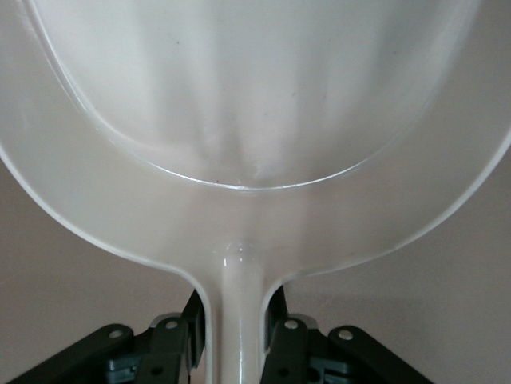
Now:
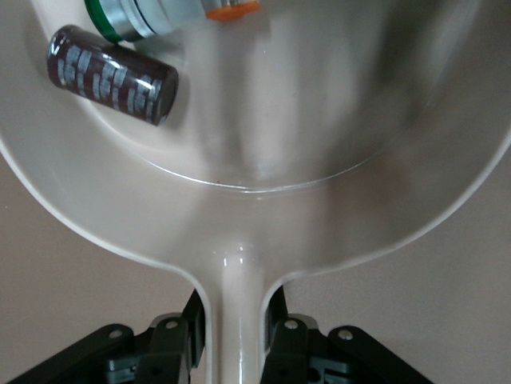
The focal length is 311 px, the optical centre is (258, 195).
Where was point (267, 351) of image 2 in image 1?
moved
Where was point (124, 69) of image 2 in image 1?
out of view
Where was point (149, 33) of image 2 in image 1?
out of view
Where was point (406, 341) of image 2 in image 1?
[412, 299]
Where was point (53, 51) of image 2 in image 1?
out of view
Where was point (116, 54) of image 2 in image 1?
out of view
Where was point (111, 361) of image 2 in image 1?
on the gripper
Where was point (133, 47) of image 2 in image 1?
out of view
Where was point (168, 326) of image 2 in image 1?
on the gripper
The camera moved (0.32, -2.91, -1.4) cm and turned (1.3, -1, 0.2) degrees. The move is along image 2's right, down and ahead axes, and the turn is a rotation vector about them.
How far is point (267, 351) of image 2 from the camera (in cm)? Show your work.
Match in image 1: it moved, so can't triangulate
Depth ≈ 13.1 cm
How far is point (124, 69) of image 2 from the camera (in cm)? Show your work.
Match in image 1: out of view, so can't triangulate
Depth ≈ 13.9 cm
